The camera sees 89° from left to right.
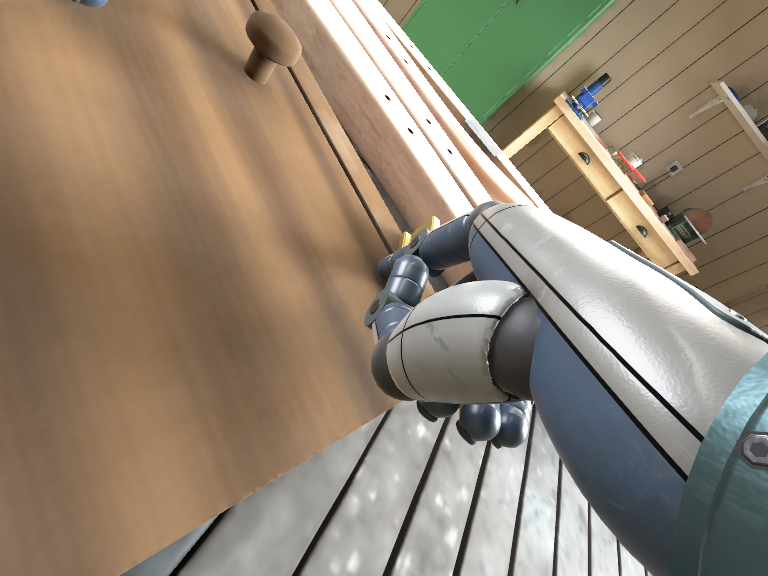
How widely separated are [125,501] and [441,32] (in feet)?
10.746

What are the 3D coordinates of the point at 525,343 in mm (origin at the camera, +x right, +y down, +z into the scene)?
(28, 11, 78)

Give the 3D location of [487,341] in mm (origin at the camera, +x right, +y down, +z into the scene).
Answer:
(22, 11, 82)

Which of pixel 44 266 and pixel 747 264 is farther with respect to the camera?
pixel 747 264

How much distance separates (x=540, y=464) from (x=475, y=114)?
112.75 inches

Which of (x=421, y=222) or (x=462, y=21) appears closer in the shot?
(x=421, y=222)

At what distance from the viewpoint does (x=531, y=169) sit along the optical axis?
3.339 metres

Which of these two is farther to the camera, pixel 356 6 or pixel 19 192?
pixel 356 6

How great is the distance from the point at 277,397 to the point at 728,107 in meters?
3.667

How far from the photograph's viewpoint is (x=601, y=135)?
3.030 m

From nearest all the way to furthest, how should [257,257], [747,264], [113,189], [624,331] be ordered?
[624,331] → [113,189] → [257,257] → [747,264]

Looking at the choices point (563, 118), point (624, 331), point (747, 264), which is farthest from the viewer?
point (747, 264)

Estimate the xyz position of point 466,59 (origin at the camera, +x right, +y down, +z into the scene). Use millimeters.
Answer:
(582, -1611, 2772)

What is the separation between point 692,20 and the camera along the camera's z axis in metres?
2.552

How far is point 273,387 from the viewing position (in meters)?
0.137

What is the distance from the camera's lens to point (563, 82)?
9.772ft

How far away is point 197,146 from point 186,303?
79 millimetres

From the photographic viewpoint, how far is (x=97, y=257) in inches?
4.75

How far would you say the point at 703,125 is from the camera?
9.058 feet

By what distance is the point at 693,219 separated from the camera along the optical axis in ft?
9.048

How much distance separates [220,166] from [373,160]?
470mm

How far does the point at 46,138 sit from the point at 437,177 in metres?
0.514

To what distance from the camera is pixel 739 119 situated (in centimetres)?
260.9
